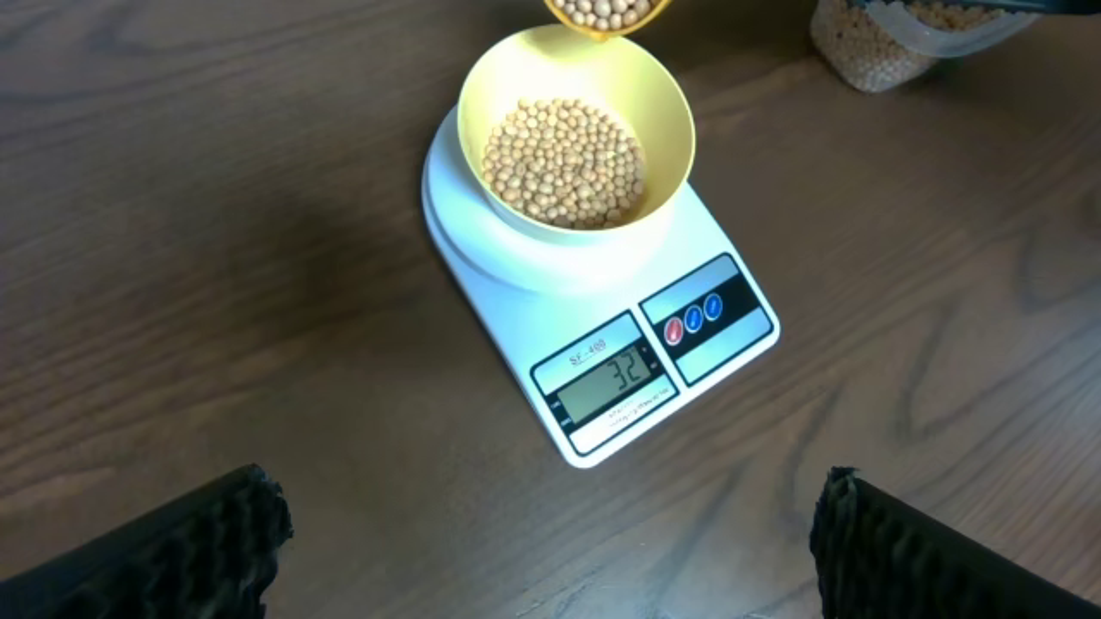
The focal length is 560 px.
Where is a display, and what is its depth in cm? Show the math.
Position in the image: (621, 372)
Opposite edges: (565, 409), (641, 360)
Span in the image = √((641 − 565)² + (409 − 360)²) = 90 px
Physical span ≈ 5.1 cm
Depth = focal length × physical span / span in the image = 560 × 5.1 / 90 = 31.7 cm
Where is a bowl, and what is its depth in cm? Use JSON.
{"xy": [547, 62], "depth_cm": 30.1}
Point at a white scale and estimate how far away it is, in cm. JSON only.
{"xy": [625, 324], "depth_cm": 31.3}
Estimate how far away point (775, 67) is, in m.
0.408
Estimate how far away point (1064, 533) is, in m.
0.335
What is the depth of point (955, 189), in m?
0.398
